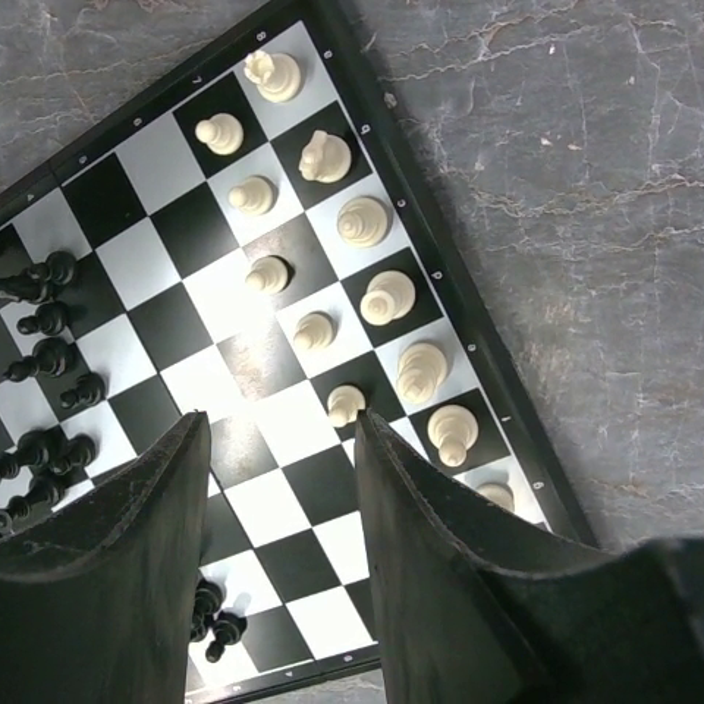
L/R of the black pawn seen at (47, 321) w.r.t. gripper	left
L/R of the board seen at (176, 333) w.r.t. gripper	left
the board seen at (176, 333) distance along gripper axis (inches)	4.2
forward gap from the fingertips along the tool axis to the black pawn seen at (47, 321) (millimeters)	118
